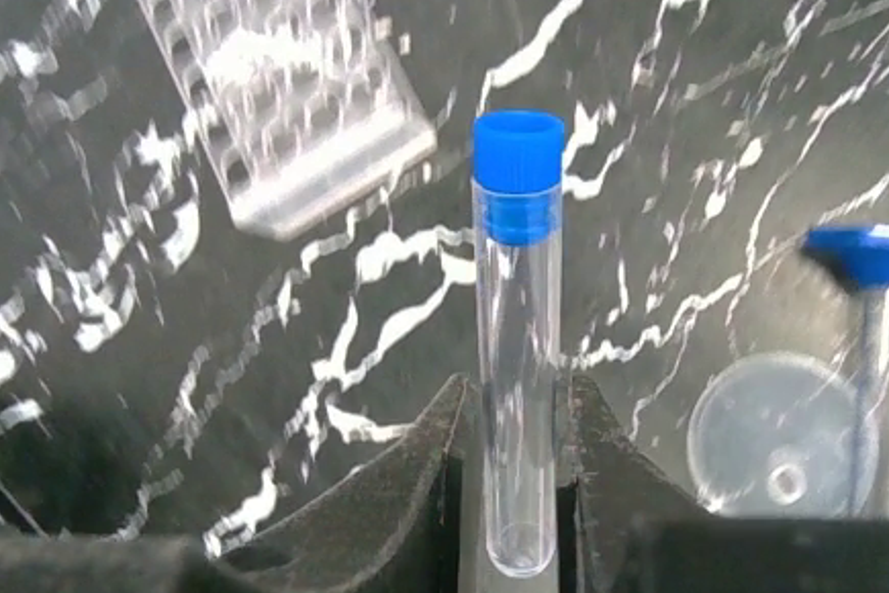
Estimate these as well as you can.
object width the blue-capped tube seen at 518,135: 1.3 centimeters
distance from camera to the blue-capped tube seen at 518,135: 12.0 centimeters
